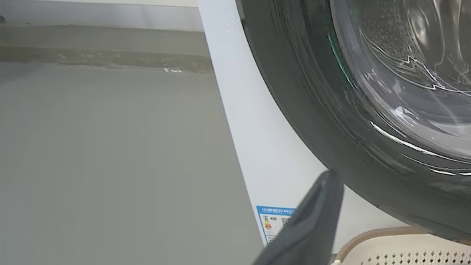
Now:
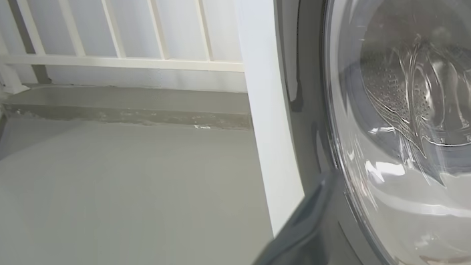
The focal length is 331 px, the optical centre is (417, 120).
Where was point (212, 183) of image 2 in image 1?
[184, 131]
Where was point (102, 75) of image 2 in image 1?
[59, 12]
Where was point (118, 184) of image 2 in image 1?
[80, 132]
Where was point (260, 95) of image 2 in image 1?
[217, 23]
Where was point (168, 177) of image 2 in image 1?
[136, 124]
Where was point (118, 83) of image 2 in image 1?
[77, 21]
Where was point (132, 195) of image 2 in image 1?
[96, 144]
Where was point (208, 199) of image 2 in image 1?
[180, 149]
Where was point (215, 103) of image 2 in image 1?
[186, 44]
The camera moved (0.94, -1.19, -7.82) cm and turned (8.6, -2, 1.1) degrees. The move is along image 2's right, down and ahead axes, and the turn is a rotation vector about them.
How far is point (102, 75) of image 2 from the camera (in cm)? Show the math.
In image 1: (59, 12)
Lens distortion: too large to triangulate
Depth by eye ≈ 138.9 cm
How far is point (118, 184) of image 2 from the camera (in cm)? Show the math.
In image 1: (80, 132)
Lens distortion: too large to triangulate
Depth by eye ≈ 91.4 cm
